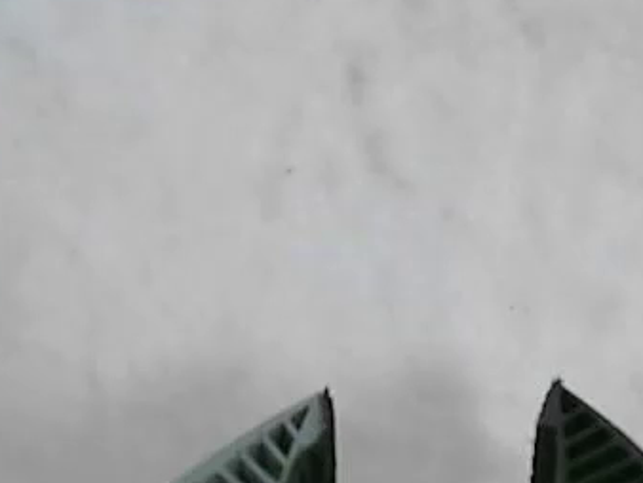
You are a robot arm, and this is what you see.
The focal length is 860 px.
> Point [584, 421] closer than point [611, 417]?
Yep
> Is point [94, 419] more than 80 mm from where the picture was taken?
Yep
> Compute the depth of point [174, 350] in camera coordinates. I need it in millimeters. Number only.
151
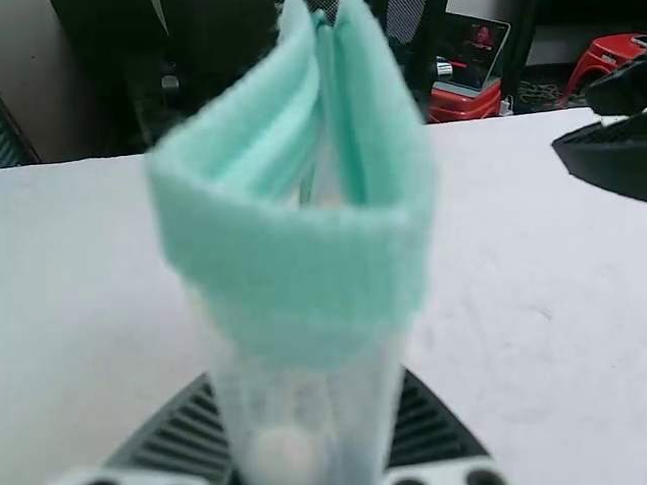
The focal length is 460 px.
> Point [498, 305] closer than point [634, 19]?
Yep
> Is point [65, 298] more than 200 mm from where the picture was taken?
Yep
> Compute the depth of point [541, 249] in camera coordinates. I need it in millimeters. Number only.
354
